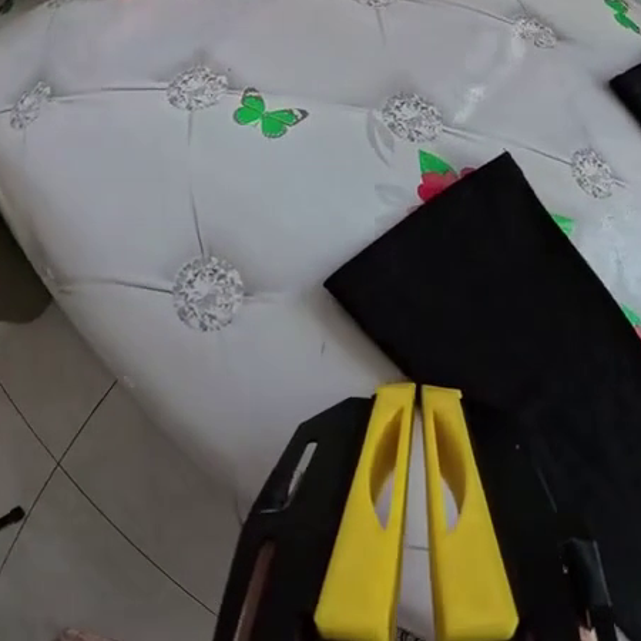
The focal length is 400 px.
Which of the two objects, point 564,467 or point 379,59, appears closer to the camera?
point 564,467

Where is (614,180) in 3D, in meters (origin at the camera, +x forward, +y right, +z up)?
(0.220, 0.193, 0.106)

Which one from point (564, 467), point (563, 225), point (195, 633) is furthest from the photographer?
point (195, 633)

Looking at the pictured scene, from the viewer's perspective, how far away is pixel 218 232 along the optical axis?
20.9cm

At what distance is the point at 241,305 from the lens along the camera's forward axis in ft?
0.660

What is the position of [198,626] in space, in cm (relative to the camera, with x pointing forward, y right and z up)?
(92.5, -40.5, -83.2)

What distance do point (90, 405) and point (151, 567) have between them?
48.2cm

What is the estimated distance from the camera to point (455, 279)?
200mm

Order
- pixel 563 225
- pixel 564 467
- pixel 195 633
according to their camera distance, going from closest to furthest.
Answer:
pixel 564 467, pixel 563 225, pixel 195 633

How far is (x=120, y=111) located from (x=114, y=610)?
4.272ft

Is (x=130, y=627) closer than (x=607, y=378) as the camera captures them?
No

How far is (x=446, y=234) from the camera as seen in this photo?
0.670 feet

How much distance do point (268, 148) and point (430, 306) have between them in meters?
0.125

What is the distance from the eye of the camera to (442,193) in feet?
0.685

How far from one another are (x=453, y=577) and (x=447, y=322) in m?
0.152

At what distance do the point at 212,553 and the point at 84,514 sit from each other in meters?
0.413

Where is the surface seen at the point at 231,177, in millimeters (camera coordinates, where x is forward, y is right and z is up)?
(215, -50, 77)

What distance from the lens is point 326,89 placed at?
0.750 feet

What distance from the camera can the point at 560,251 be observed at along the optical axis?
0.205 meters

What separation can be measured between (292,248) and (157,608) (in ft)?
3.983

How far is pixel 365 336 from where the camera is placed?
19.8cm

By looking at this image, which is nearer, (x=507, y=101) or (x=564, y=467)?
(x=564, y=467)

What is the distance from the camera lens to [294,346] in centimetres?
19.7
